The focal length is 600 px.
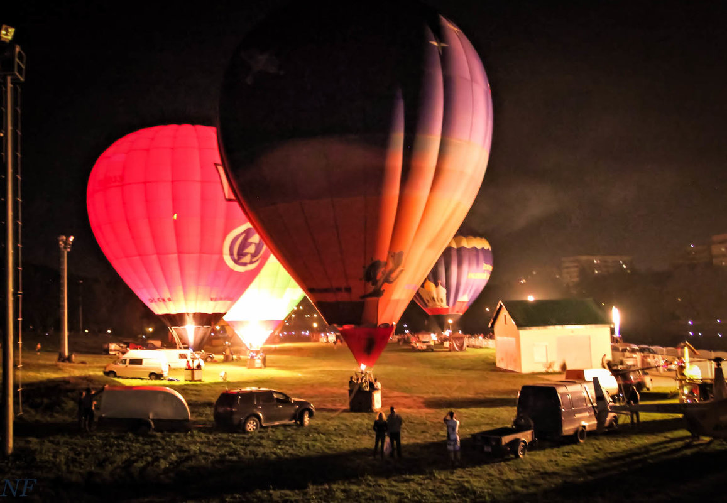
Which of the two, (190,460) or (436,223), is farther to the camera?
(436,223)

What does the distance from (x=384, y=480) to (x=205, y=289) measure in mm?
22250

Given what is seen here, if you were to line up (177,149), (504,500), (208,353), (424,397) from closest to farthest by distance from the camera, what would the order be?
(504,500), (424,397), (177,149), (208,353)

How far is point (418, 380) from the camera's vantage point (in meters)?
32.4

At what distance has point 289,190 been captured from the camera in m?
20.0

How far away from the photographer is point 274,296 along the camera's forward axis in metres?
39.8

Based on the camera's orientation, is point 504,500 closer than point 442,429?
Yes

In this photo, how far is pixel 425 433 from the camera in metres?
18.1

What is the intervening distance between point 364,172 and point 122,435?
10.5 m

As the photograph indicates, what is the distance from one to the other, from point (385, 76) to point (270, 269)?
21.6m

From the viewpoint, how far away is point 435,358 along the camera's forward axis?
5031cm

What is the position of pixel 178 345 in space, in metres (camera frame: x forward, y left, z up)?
(37.06, 11.35, -5.79)

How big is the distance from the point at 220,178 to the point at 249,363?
14568 millimetres

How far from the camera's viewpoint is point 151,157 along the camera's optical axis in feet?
104

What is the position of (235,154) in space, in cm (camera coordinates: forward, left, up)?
(2105, 445, 338)

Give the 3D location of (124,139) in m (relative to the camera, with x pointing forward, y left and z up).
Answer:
(33.19, 13.14, 6.19)

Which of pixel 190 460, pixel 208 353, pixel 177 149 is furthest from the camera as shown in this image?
pixel 208 353

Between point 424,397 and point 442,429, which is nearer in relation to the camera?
point 442,429

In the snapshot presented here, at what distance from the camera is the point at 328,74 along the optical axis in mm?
19375

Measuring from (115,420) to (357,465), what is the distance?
751 cm

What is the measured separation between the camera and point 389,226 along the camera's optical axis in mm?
19906

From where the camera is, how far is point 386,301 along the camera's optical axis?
66.7 feet

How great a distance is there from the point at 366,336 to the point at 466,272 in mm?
47709
